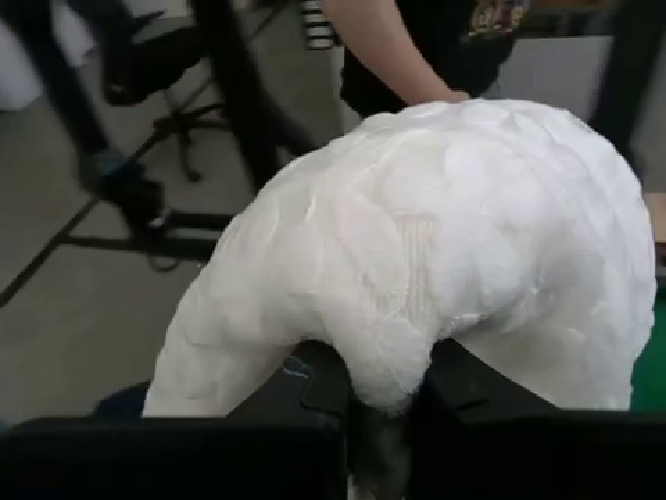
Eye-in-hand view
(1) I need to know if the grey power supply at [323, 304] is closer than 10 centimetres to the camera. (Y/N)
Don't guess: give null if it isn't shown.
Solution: null
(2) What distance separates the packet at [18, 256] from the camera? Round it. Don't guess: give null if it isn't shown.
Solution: null
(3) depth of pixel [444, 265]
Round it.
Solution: I'd say 8 centimetres.
